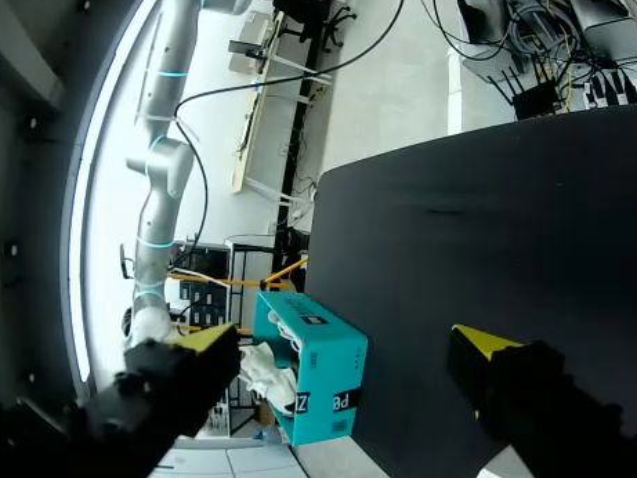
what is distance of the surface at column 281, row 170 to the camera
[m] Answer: 3.567 m
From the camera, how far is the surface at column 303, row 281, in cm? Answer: 279.1 cm
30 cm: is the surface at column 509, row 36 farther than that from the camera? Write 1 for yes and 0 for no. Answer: 1
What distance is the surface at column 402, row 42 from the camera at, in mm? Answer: 1775 mm
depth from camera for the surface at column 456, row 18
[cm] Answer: 124.9 cm
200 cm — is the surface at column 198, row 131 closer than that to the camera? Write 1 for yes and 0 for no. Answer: 0
